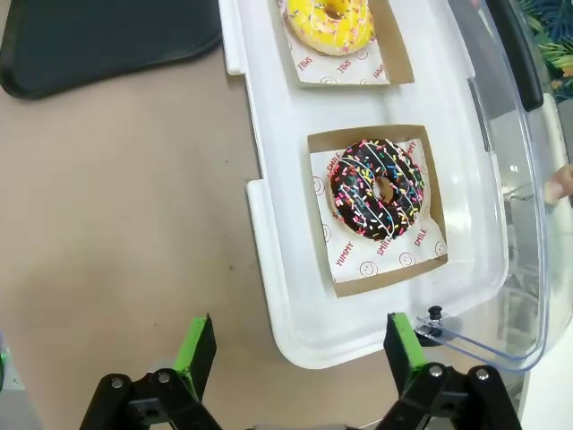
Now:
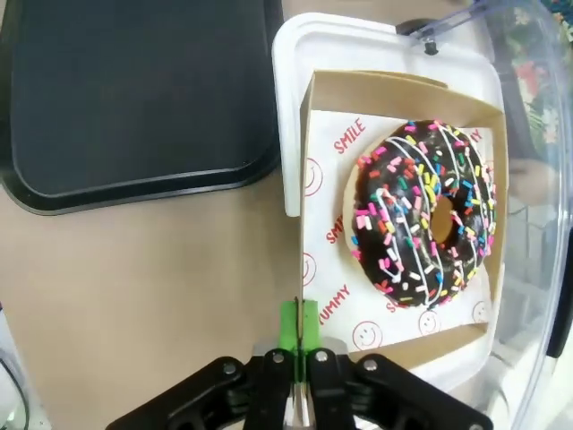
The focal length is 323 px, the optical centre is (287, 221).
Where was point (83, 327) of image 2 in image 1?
[41, 203]
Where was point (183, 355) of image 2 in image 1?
[130, 231]
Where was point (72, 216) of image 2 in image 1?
[48, 101]
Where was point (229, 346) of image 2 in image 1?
[179, 220]
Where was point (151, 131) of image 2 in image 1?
[119, 32]
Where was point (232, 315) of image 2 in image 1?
[181, 184]
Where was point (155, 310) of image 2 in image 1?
[106, 179]
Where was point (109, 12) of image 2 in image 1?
out of view
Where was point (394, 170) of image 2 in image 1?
moved
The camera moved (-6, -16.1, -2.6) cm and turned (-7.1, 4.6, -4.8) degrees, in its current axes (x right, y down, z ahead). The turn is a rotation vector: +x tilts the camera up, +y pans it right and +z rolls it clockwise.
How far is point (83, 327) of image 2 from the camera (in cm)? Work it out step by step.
In image 1: (41, 203)
Lens distortion: too large to triangulate
Depth ≈ 24.2 cm
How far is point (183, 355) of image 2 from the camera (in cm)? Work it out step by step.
In image 1: (130, 231)
Lens distortion: too large to triangulate
Depth ≈ 27.5 cm
